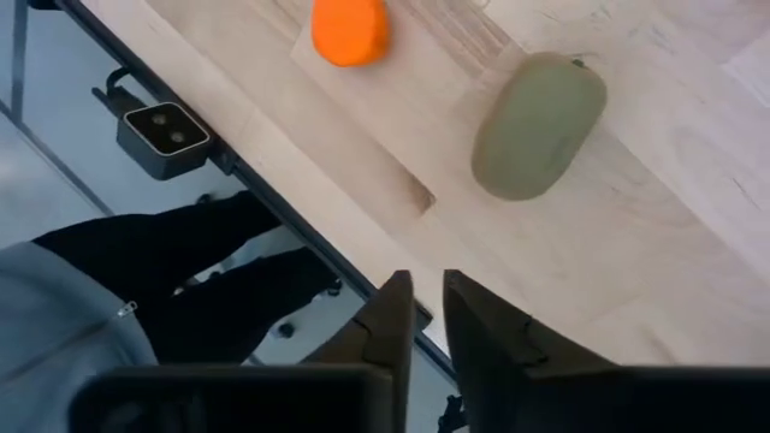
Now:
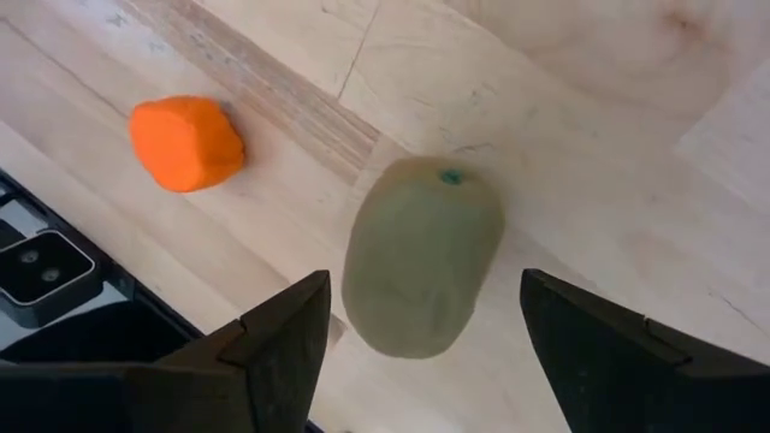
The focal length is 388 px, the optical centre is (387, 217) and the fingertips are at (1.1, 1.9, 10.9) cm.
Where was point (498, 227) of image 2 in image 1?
[601, 107]
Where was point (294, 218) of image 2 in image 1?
[415, 104]
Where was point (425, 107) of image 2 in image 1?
[551, 21]
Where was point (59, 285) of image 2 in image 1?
[184, 147]
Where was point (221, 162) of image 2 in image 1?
[380, 45]
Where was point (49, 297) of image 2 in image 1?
[178, 154]
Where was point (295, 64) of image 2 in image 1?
out of view
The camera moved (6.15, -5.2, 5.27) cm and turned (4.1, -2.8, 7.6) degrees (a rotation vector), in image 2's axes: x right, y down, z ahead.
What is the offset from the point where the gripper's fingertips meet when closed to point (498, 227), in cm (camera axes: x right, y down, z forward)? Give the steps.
Match in image 1: (601, 107)
Lens distortion: small
Corrected for the turn = (601, 107) rotated by (-4.1, 2.8, -7.6) degrees = (607, 105)
Disparity in y = 105 - 227 = -122 px
Pixels from centre = 105 - 217 = -112 px
Depth = (focal length * move down - pixels from centre * move ahead) / disparity = (388 * (-5.2) - (-112) * 5.27) / (-122) = (-2017.6 - (-590.24)) / (-122) = -1427.36 / (-122) = 11.7 cm
Right of the camera = (x - centre x) * depth / focal length = (498 - 387) * 11.7 / 388 = 3.3 cm
Down from the camera = (y - centre y) * depth / focal length = (227 - 217) * 11.7 / 388 = 0.3 cm
From the fingertips = (right, down, depth) - fingertips = (3.3, 0.3, 11.7) - (1.1, 1.9, 10.9) = (2.2, -1.6, 0.8) cm
Between the fingers? maybe
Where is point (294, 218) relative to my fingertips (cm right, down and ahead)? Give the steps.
Match in image 1: (415, 104)
Lens distortion: small
Corrected for the turn = (415, 104) rotated by (-4.1, 2.8, -7.6) degrees = (420, 129)
Disparity in x = 420 - 294 = 126 px
Pixels from centre = 420 - 387 = 33 px
Depth = (focal length * move right - pixels from centre * move ahead) / disparity = (388 * 6.15 - 33 * 5.27) / 126 = (2386.2 - 173.91) / 126 = 2212.29 / 126 = 17.6 cm
Right of the camera = (x - centre x) * depth / focal length = (294 - 387) * 17.6 / 388 = -4.2 cm
Down from the camera = (y - centre y) * depth / focal length = (218 - 217) * 17.6 / 388 = 0.0 cm
From the fingertips = (right, down, depth) - fingertips = (-4.2, 0.0, 17.6) - (1.1, 1.9, 10.9) = (-5.3, -1.9, 6.7) cm
Between the fingers? no
